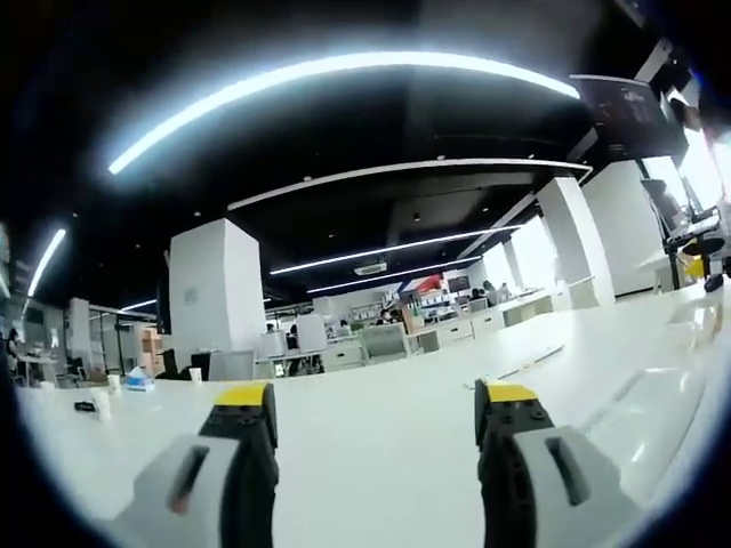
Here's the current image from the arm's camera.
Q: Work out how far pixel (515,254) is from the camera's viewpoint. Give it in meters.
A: 5.25 m
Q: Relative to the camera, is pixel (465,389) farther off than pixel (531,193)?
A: no
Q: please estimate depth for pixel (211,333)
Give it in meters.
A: 2.34 m
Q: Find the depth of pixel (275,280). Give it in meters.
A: 5.26 m
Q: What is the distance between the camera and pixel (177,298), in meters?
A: 2.45 m
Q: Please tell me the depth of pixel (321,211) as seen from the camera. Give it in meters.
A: 3.51 m
